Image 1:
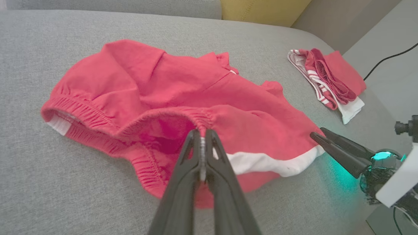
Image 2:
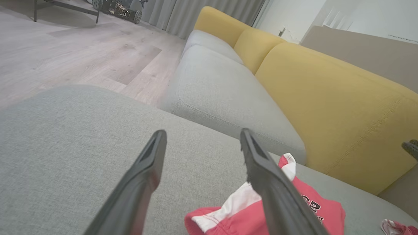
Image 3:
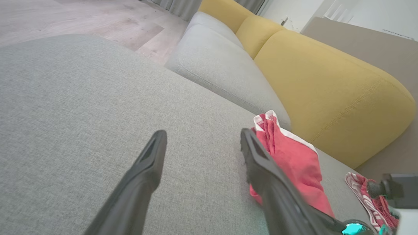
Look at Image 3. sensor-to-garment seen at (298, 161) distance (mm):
286
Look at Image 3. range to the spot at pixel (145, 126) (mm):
261
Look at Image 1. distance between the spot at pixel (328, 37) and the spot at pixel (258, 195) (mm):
745
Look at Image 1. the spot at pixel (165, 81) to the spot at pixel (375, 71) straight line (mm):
986
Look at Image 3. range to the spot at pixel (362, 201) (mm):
420
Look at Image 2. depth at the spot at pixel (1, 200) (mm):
164
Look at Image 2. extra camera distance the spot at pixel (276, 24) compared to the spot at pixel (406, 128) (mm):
1823
